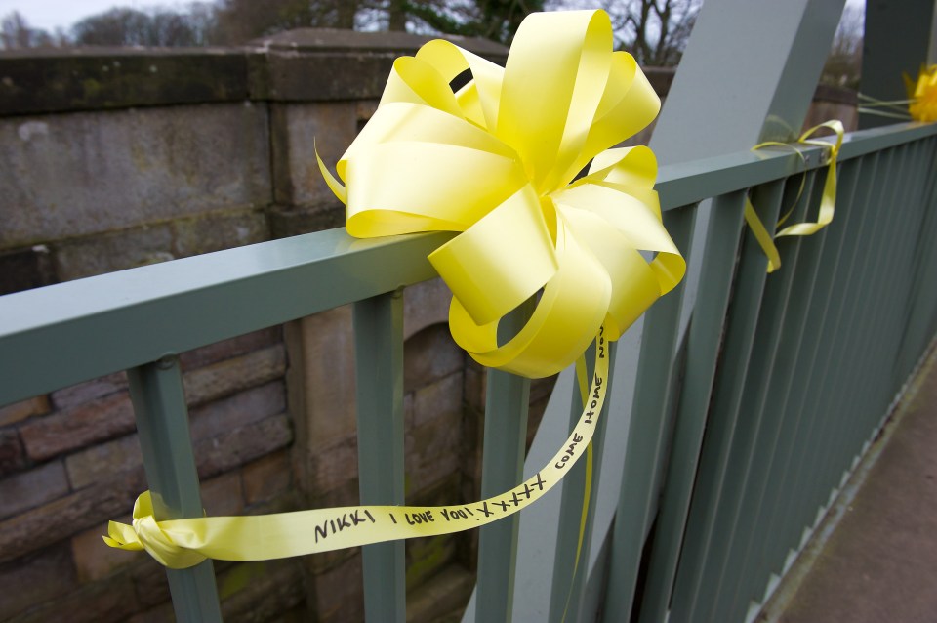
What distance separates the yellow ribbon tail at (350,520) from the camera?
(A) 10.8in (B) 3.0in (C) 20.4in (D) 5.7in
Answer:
C
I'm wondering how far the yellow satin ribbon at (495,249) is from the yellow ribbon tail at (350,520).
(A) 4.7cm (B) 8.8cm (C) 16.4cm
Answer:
C
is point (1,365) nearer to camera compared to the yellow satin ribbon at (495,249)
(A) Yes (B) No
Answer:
A
